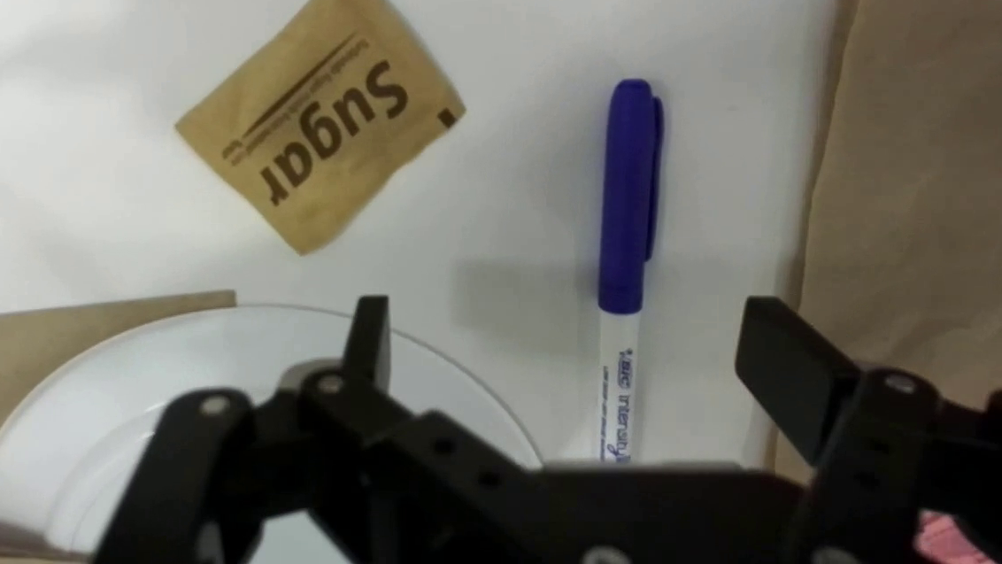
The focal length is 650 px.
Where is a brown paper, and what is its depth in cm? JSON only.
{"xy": [339, 102], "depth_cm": 17.1}
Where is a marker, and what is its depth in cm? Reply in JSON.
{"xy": [634, 137], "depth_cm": 17.1}
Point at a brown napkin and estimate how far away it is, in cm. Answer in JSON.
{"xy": [901, 290], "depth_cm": 19.6}
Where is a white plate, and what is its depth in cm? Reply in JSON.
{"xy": [59, 463], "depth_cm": 19.8}
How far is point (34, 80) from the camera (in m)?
0.17
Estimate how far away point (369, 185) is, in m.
0.18
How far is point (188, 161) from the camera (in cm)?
17.5
